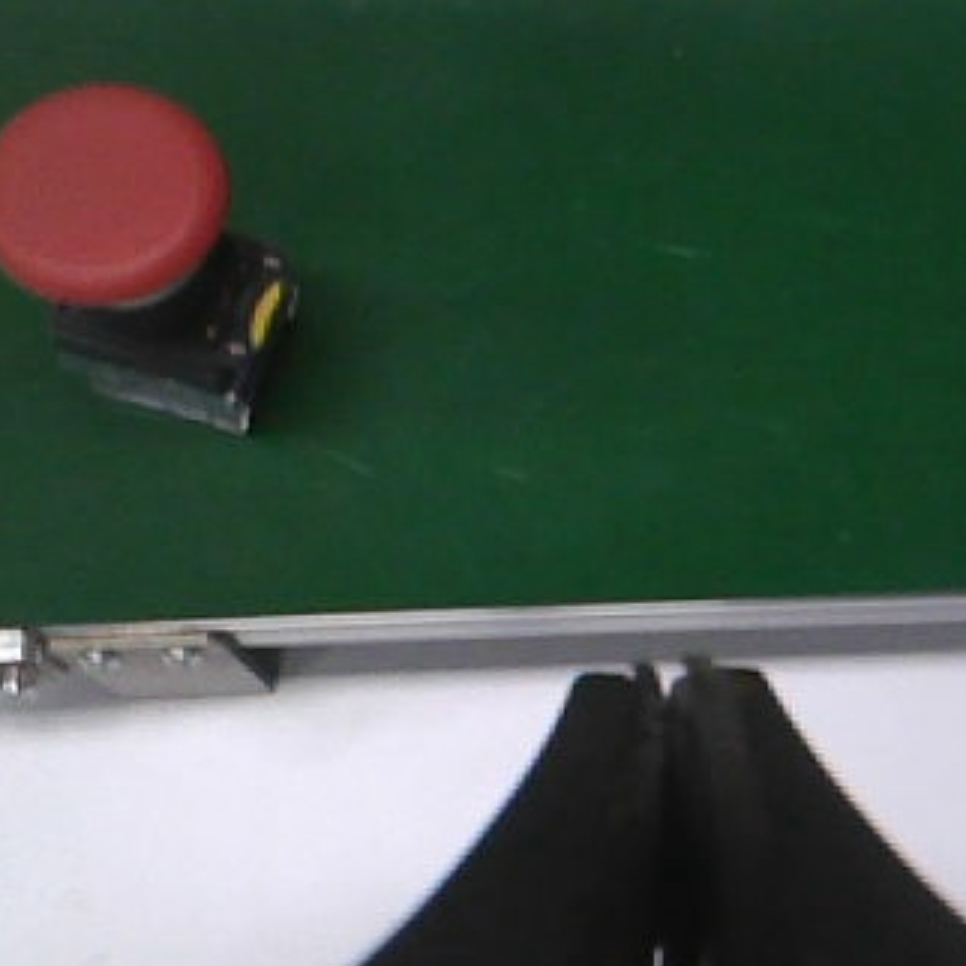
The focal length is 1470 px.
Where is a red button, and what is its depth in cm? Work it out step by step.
Pixel: (106, 181)
Edges: (102, 85), (102, 304)
Size in pixels = 304 - 85 = 219 px
Physical size ≈ 3.7 cm
Distance = focal length * physical size / size in pixels = 1470 * 3.7 / 219 = 24.8 cm
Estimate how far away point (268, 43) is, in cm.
32.5
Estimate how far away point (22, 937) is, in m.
0.329
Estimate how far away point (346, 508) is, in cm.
29.6
